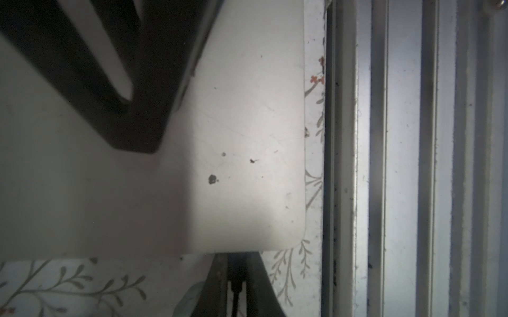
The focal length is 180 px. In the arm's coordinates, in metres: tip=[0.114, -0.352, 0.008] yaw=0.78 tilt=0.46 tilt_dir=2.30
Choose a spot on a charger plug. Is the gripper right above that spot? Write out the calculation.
Charger plug: pixel (237, 270)
Going straight down, the gripper lands at: (242, 250)
Gap right in the image: about -0.002 m
Gap up in the image: about 0.006 m, after correcting for the viewing angle (in raw pixels, the point is below the landing spot)
Image right, in the arm's axes = (cos(yaw), sin(yaw)) = (cos(0.78), sin(0.78)) = (0.711, 0.703)
Image up, in the arm's axes = (-sin(yaw), cos(yaw)) = (-0.703, 0.711)
Move = gap right * image right + gap up * image up = -0.002 * (0.711, 0.703) + 0.006 * (-0.703, 0.711) = (-0.006, 0.003) m
Goal = tip + move = (0.114, -0.352) + (-0.006, 0.003) = (0.108, -0.349) m
Distance to move = sqrt((-0.006)^2 + 0.003^2) = 0.007 m
Lined up (within 0.02 m)? 0.007 < 0.02, so yes
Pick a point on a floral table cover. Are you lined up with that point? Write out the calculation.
Floral table cover: pixel (69, 283)
Going straight down, the gripper lands at: (242, 250)
Gap right in the image: about -0.095 m
Gap up in the image: about -0.015 m
Image right, in the arm's axes = (cos(yaw), sin(yaw)) = (cos(0.78), sin(0.78)) = (0.711, 0.703)
Image up, in the arm's axes = (-sin(yaw), cos(yaw)) = (-0.703, 0.711)
Move = gap right * image right + gap up * image up = -0.095 * (0.711, 0.703) + (-0.015) * (-0.703, 0.711) = (-0.057, -0.077) m
Goal = tip + move = (0.114, -0.352) + (-0.057, -0.077) = (0.057, -0.429) m
Distance to move = sqrt((-0.057)^2 + (-0.077)^2) = 0.096 m
Lined up (within 0.02 m)? 0.096 >= 0.02, so no
